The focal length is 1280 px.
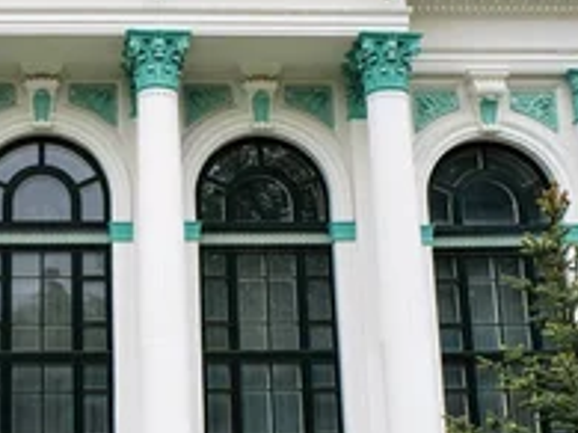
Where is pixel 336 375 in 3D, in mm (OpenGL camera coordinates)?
(918, -3176, -26143)

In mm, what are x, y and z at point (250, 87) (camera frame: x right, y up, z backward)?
(-825, 2701, -27182)

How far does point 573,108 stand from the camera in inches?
1102

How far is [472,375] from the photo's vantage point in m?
26.7

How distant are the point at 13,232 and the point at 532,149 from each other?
10.8 meters

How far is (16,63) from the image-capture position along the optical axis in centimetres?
2583

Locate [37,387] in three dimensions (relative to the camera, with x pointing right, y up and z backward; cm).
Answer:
(-495, -338, -2496)

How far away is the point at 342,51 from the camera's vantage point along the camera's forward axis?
26.6m

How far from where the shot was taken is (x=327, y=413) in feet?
85.0

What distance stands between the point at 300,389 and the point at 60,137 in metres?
7.15

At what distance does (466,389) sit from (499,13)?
7.87 meters

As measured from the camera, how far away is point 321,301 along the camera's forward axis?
26.6 m

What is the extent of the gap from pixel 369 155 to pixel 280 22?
334 centimetres

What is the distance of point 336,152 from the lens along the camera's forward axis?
27.3 m

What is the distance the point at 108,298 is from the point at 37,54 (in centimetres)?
512

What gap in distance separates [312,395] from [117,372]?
13.0ft

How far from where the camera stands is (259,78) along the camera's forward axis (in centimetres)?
2718

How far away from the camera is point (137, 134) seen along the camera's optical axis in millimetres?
25100
